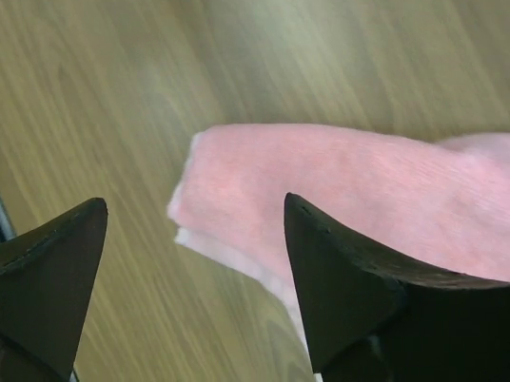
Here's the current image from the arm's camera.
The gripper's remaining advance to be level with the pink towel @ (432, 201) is 2.8 cm.
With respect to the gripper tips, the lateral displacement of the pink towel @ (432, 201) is 12.6 cm to the right.
